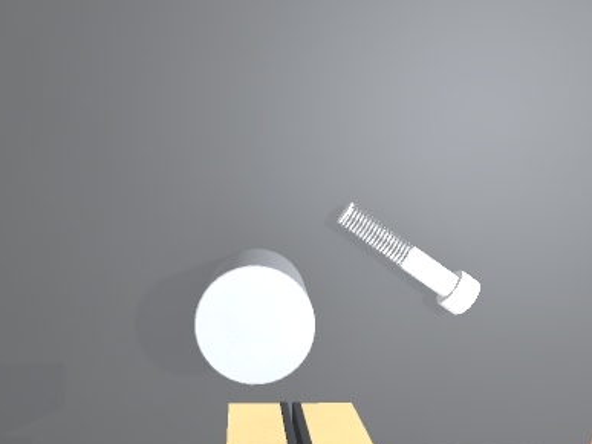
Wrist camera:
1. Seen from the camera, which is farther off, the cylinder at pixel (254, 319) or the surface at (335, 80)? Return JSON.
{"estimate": "surface at (335, 80)"}
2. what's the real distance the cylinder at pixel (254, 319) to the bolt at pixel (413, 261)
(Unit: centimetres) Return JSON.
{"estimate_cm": 8.6}
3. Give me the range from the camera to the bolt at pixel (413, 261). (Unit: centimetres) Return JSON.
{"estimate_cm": 29.9}
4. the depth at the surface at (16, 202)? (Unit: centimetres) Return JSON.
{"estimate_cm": 30.3}
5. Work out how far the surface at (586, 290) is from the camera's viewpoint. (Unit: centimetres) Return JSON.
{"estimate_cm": 31.9}
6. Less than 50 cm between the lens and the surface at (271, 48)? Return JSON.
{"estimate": true}
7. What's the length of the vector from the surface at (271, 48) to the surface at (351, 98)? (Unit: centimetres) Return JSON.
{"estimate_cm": 4.4}
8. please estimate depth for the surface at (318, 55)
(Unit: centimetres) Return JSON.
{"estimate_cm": 30.5}
